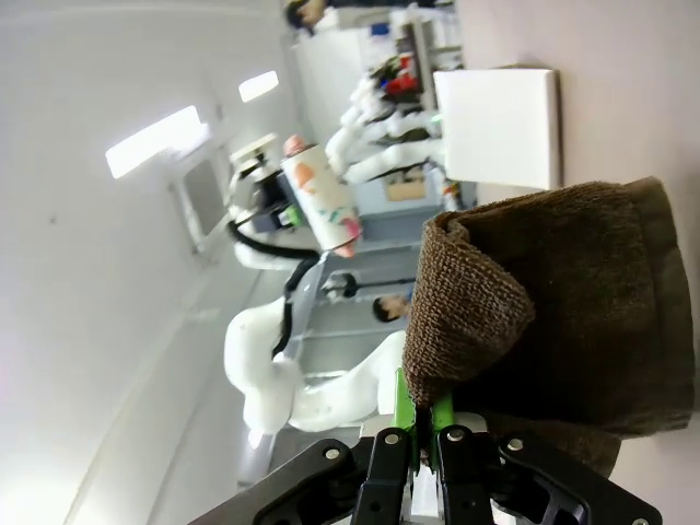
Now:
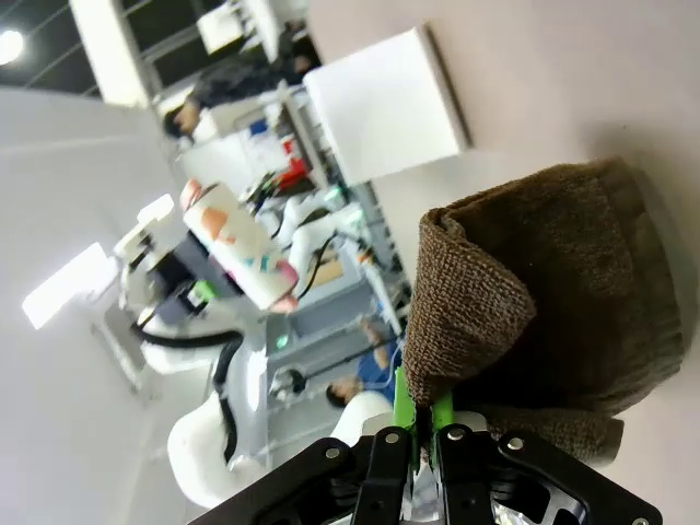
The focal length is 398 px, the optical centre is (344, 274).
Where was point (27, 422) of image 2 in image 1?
[85, 265]
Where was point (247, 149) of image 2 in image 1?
[364, 46]
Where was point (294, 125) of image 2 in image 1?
[416, 43]
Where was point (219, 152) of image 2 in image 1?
[335, 43]
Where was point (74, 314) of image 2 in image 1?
[156, 170]
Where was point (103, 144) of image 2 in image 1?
[219, 13]
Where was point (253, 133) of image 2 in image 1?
[373, 34]
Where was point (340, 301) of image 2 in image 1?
[414, 218]
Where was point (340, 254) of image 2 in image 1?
[427, 177]
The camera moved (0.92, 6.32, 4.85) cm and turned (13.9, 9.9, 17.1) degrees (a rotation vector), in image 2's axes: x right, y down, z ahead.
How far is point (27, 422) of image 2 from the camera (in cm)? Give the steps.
In image 1: (85, 265)
Lens distortion: too large to triangulate
Depth ≈ 137.9 cm
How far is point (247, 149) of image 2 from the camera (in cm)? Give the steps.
In image 1: (364, 46)
Lens distortion: too large to triangulate
Depth ≈ 575.8 cm
